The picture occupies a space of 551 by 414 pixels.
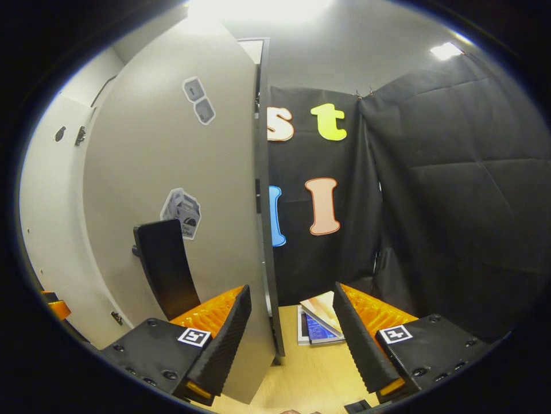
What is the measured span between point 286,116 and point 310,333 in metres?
1.070

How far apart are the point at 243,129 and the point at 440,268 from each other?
839mm

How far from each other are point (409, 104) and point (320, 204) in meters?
0.715

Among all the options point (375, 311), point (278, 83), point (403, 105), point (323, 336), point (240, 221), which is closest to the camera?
point (375, 311)

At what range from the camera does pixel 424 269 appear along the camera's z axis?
0.550 meters

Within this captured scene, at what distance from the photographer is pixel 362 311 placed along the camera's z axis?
3.42 inches

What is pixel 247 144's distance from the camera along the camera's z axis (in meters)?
0.268

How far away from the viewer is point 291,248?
817 millimetres

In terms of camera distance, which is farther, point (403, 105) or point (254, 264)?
point (403, 105)

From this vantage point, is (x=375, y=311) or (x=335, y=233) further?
(x=335, y=233)

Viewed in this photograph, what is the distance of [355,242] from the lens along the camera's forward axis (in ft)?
2.928

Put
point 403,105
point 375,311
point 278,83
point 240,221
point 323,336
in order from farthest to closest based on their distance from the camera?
1. point 278,83
2. point 403,105
3. point 323,336
4. point 240,221
5. point 375,311

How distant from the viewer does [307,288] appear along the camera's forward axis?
33.49 inches

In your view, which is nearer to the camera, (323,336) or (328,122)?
(323,336)

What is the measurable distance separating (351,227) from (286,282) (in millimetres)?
464

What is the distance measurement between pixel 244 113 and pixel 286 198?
0.569m

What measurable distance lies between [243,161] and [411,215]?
2.486ft

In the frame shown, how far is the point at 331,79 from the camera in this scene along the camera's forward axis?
0.873m

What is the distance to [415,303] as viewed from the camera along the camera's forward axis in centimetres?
56.5

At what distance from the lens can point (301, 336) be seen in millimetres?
503

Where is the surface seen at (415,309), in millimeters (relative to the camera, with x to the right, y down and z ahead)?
(678, 576, 556)

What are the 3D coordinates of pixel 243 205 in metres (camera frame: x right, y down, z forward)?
(-0.050, -0.003, 0.277)

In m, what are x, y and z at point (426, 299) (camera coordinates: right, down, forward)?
(0.671, 0.477, 0.502)
